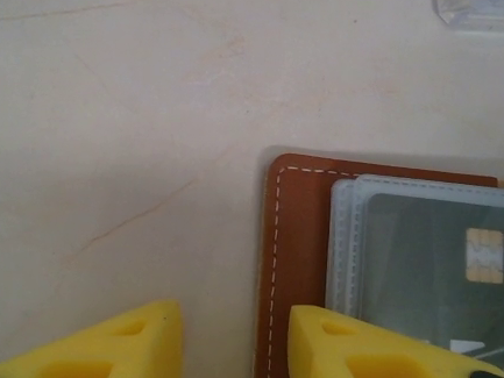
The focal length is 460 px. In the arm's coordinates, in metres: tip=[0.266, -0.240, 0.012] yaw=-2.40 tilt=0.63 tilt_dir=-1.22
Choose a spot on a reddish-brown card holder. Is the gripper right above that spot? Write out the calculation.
Reddish-brown card holder: at (298, 229)
Spot straight below the gripper: (232, 327)
Error right in the image ≈ 0.013 m
Error up in the image ≈ 0.020 m
Image right, in the arm's axes = (cos(yaw), sin(yaw)) = (cos(-2.40), sin(-2.40)) = (-0.737, -0.675)
Image up, in the arm's axes = (-sin(yaw), cos(yaw)) = (0.675, -0.737)
Move = error right · image right + error up · image up = 0.013 · (-0.737, -0.675) + 0.020 · (0.675, -0.737) = (0.004, -0.024) m
New position = tip + move = (0.266, -0.240) + (0.004, -0.024) = (0.270, -0.264) m
Length of the move = √(0.004² + (-0.024)²) = 0.024 m
Lined up (within 0.02 m)? 0.024 ≥ 0.02, so no
